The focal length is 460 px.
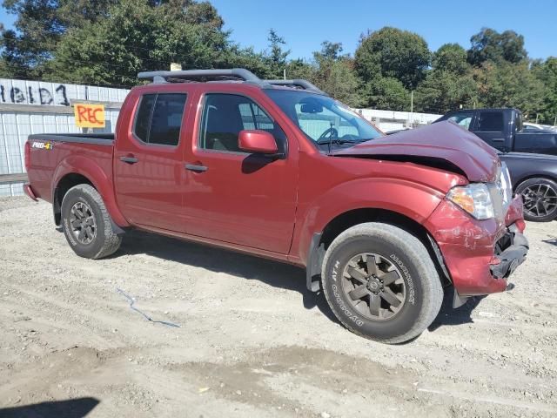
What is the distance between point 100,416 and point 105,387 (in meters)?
0.30

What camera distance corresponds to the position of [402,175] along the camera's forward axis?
3.23 meters

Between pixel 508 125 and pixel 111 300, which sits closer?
pixel 111 300

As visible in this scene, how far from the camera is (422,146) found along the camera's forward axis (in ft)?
11.0

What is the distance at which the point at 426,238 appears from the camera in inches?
133

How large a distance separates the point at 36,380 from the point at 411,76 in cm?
7421

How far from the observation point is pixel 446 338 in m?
3.59

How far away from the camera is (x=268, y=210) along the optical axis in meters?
3.85

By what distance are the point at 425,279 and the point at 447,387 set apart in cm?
69

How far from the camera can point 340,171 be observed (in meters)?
3.49

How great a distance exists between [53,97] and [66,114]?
2968 mm

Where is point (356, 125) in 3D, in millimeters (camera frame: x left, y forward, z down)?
(-770, 4566, -822)

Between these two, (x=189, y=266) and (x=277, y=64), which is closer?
(x=189, y=266)

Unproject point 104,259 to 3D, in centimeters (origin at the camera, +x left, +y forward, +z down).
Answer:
(207, 546, 59)

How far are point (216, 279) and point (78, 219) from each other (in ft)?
6.11

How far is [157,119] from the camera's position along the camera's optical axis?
4.60m

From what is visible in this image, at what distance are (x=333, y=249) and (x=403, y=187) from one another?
72 centimetres

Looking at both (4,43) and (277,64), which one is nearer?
(277,64)

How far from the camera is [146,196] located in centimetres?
464

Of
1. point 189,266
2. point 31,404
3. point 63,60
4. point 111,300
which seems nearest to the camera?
point 31,404

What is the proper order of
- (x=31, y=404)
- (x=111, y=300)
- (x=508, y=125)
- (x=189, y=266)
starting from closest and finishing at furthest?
(x=31, y=404) < (x=111, y=300) < (x=189, y=266) < (x=508, y=125)

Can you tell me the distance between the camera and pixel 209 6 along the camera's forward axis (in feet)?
180

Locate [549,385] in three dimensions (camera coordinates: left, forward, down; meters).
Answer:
(-1.72, 2.93, 1.12)
